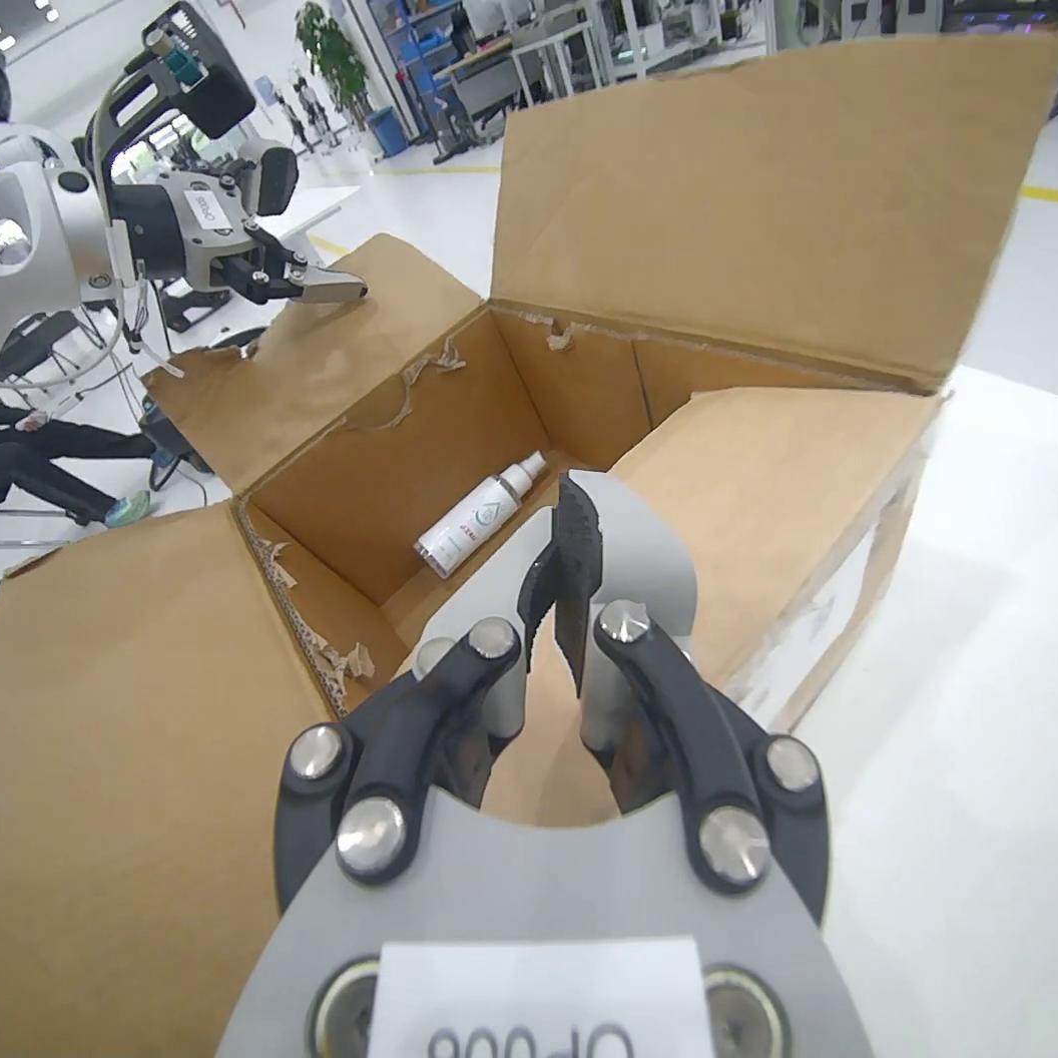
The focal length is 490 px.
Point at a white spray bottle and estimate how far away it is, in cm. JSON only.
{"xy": [477, 518], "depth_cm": 40.6}
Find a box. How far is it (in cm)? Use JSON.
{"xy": [782, 501], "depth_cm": 17.3}
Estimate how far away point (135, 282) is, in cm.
27.7
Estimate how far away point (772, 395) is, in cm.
21.5
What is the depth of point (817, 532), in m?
0.160
